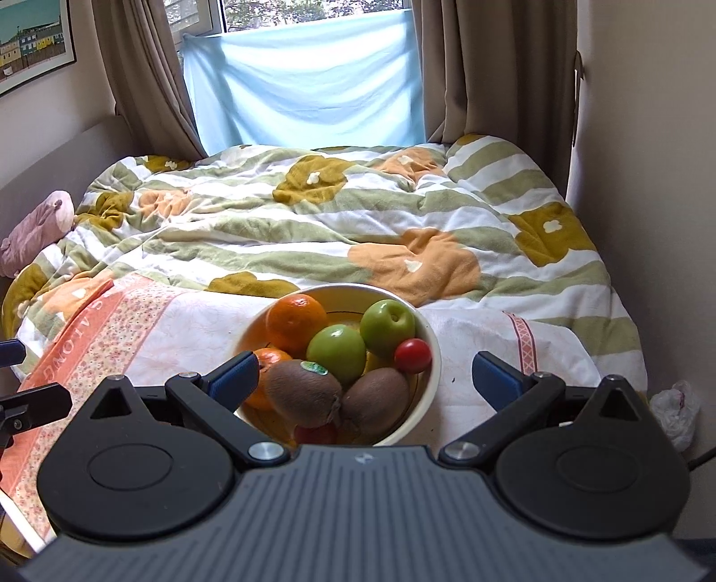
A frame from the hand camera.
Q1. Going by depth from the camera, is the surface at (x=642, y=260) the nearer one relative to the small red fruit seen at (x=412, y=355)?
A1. no

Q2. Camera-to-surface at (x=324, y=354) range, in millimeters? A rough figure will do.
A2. 277

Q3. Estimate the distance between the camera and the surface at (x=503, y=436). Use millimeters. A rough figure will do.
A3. 61

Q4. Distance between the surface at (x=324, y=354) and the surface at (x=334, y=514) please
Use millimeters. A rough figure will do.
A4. 239

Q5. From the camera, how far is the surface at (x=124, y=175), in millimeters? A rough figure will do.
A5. 1152

